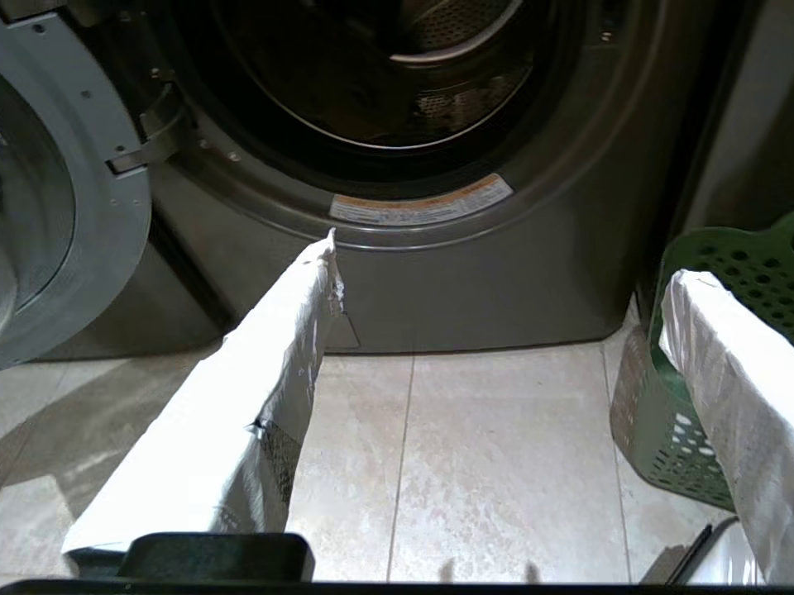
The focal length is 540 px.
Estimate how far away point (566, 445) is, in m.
0.861
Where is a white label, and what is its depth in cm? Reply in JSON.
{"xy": [458, 203], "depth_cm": 72.1}
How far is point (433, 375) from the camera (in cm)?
96.0
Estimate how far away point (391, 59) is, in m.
1.030
